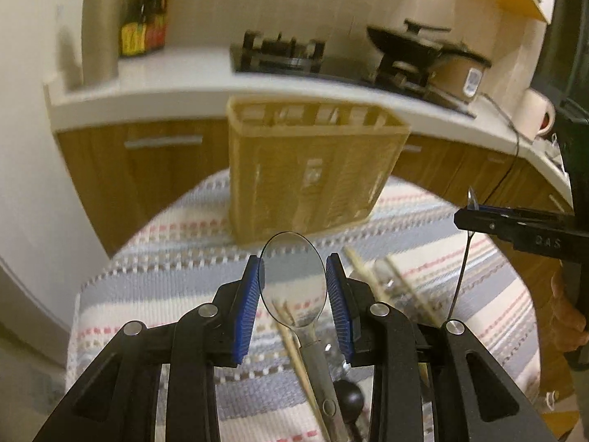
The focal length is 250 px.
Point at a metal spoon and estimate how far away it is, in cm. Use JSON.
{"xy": [292, 276], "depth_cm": 11.5}
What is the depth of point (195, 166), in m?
0.433
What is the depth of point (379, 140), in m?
0.234
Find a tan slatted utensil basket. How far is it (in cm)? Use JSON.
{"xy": [312, 166], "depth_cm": 22.6}
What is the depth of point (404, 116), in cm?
46.7
